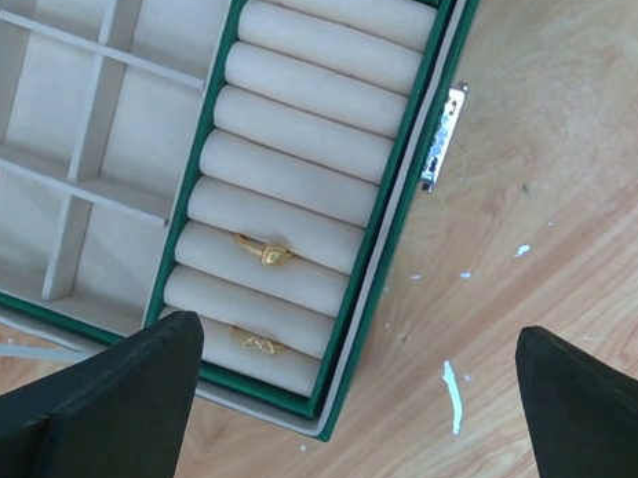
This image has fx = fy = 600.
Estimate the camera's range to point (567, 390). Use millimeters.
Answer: 109 millimeters
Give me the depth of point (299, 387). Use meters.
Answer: 0.211 meters
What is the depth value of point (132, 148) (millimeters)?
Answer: 229 millimeters
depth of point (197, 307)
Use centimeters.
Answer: 21.7 centimeters
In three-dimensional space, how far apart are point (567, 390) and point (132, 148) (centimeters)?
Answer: 17.9 centimeters
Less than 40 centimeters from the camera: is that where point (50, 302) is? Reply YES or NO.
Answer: YES
